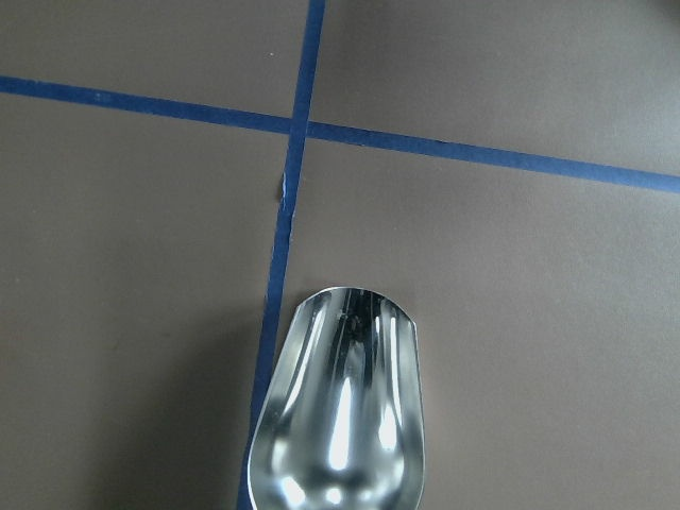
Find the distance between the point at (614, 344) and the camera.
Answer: 0.310 m
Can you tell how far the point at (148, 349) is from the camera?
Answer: 0.303 m
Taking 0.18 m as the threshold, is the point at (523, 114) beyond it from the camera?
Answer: yes
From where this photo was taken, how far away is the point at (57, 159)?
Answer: 0.297 m
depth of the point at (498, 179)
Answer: 0.304 m
